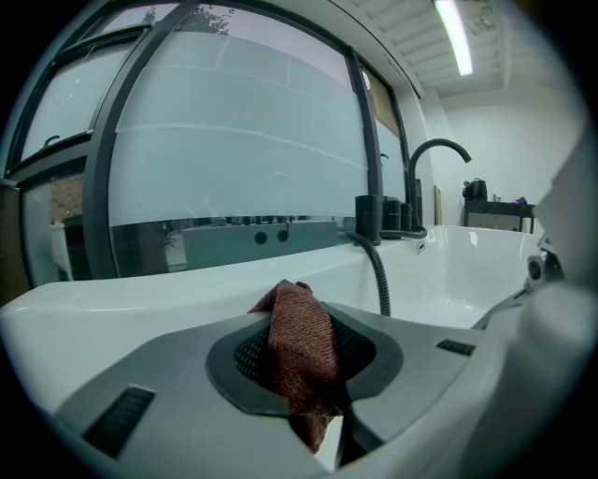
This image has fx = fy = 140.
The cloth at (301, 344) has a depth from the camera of 69 mm.
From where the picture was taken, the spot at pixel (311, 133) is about 699 mm away.
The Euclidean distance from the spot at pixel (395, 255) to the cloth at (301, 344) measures 222 mm.
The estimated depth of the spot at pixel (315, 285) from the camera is 127 mm.
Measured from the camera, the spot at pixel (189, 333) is 59 mm away.
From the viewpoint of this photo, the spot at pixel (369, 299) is 172 mm away.
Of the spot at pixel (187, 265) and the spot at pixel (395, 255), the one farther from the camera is the spot at pixel (187, 265).
